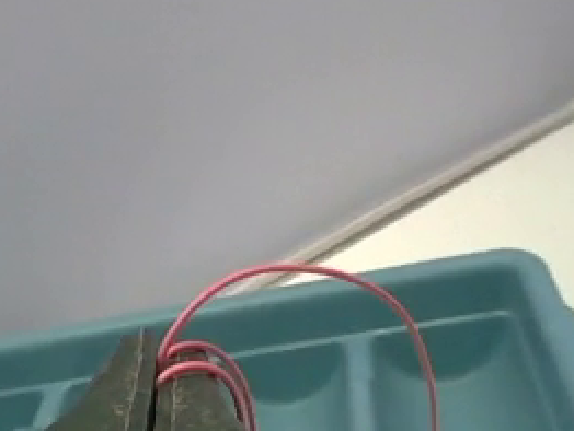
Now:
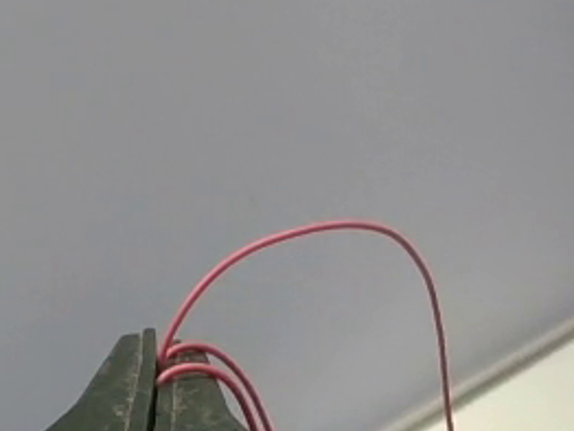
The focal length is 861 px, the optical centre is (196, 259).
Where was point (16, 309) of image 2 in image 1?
out of view
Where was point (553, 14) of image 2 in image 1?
out of view
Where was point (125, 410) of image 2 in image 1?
on the gripper
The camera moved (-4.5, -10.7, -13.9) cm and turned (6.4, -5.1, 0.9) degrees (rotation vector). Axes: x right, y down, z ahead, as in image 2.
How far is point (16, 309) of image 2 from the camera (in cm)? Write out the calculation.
In image 1: out of view, so can't triangulate
Depth by eye ≈ 78.2 cm
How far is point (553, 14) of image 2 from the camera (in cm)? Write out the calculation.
In image 1: out of view, so can't triangulate
Depth by eye ≈ 94.2 cm
